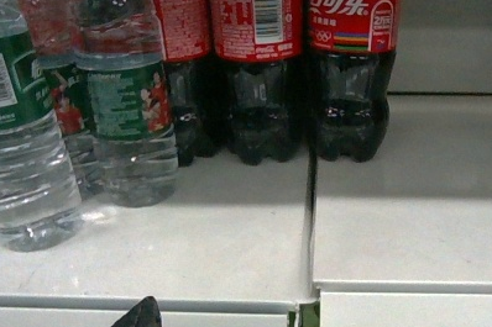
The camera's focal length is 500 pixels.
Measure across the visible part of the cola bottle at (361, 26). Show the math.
Actual size: about 7.4 cm
Endpoints: (308, 22), (396, 29)
Size in the image = sqrt((396 - 308)^2 + (29 - 22)^2) = 88 px
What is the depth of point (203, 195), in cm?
42.7
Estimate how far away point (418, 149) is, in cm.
48.8
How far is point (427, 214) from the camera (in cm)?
38.6
